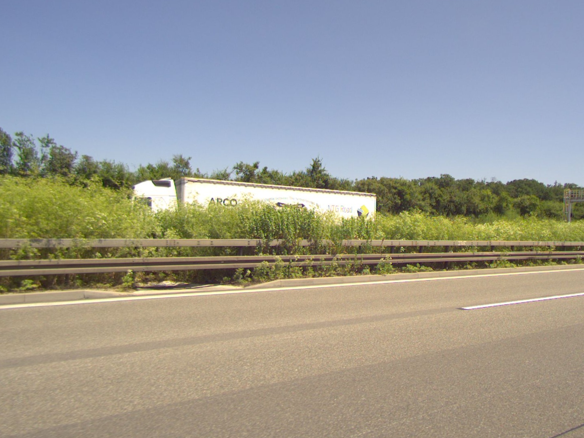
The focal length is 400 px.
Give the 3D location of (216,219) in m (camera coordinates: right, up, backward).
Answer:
(-1.92, 0.00, -10.48)

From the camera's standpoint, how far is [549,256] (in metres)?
18.5

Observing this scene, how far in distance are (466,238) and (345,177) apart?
3043 centimetres

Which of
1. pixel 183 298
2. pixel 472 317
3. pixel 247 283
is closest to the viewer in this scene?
pixel 472 317

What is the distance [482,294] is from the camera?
29.6ft

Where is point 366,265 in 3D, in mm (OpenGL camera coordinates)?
(2430, -1456, -12738)

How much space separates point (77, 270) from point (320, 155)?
1362 inches

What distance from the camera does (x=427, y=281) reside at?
11149 mm

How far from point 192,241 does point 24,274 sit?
11.6 feet

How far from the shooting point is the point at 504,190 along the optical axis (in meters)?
56.3

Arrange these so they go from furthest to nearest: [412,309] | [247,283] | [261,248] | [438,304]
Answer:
[261,248] → [247,283] → [438,304] → [412,309]

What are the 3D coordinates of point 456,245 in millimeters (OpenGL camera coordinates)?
(6304, -989, -14797)

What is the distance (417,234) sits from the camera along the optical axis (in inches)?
545

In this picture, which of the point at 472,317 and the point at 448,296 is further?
the point at 448,296

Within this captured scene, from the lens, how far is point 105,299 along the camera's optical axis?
8.19m

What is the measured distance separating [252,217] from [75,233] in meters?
4.18

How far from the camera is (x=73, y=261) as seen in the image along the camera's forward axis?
895 cm

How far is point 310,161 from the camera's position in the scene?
4265cm

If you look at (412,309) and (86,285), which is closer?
(412,309)

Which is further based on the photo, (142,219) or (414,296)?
(142,219)

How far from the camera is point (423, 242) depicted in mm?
14229

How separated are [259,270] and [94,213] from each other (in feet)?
13.6

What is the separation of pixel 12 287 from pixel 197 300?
3.82m
